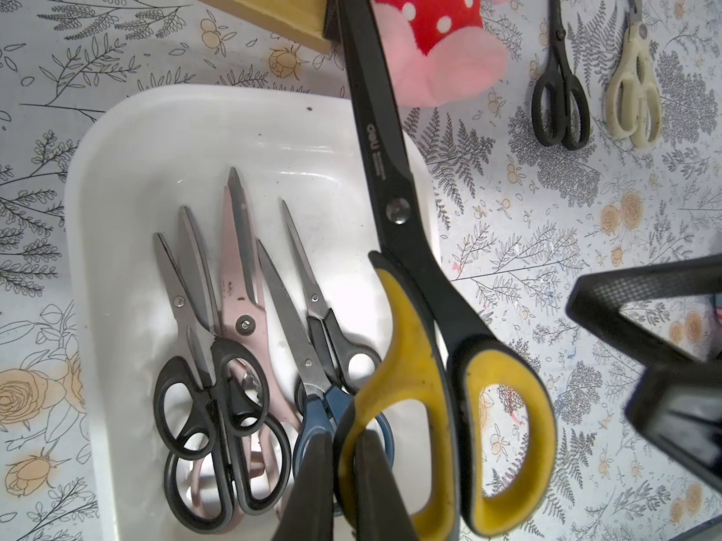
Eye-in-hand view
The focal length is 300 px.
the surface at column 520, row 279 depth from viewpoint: 30 cm
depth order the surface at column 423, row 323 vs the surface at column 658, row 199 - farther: the surface at column 658, row 199
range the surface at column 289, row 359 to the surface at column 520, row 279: 22 cm
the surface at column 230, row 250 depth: 18 cm
